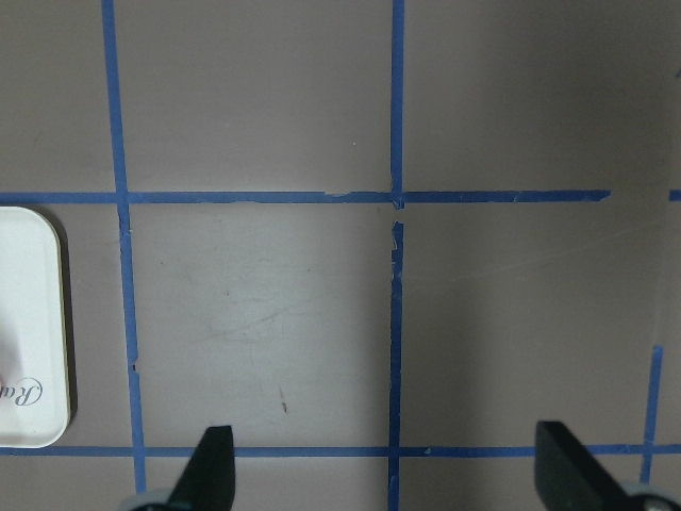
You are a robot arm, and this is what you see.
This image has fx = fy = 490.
- distance between the spot at (432, 269) and the spot at (460, 104) (cm): 14
- the spot at (460, 104) depth (from camera) (cm): 42
- estimated depth of the spot at (348, 359) (cm): 46
